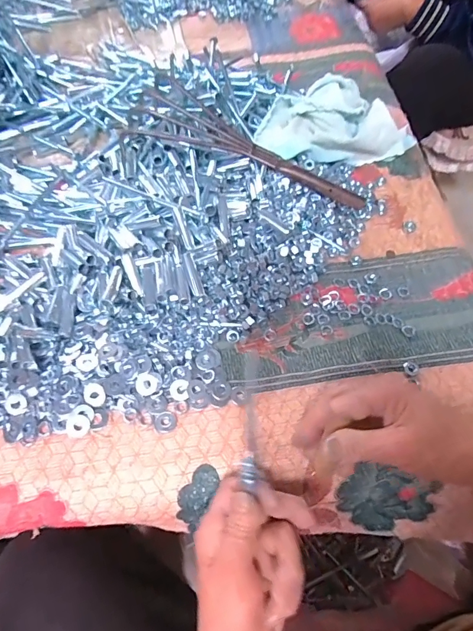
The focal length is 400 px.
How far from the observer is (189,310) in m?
0.392

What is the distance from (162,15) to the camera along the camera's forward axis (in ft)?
2.383

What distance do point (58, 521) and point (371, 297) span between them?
36.2 cm

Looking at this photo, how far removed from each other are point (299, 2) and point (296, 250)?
2.032ft

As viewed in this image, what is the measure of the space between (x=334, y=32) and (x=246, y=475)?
0.748 metres

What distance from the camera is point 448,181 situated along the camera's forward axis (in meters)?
1.220

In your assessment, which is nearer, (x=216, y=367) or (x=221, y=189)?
(x=216, y=367)

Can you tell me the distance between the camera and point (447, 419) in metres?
0.263

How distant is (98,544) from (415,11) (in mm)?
947

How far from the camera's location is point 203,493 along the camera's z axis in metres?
0.330

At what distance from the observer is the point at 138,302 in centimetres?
39.1

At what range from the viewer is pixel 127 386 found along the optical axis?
1.196 feet

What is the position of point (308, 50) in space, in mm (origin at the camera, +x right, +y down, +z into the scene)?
(122, -450, 675)

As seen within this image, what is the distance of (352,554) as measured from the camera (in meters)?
0.577

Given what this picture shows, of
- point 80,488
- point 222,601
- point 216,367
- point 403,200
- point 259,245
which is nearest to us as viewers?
point 222,601

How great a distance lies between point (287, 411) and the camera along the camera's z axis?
36.6 cm

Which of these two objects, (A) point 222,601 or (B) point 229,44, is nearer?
(A) point 222,601

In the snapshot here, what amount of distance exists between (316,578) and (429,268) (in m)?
0.443

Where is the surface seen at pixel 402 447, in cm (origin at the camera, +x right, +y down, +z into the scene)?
(11.3, 8.9, 27.0)

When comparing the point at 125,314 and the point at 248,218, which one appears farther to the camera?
the point at 248,218

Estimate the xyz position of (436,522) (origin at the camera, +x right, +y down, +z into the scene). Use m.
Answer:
(0.176, 0.182, 0.351)

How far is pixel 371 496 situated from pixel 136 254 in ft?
1.052

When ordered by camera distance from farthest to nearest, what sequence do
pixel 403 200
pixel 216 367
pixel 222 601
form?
pixel 403 200 > pixel 216 367 > pixel 222 601
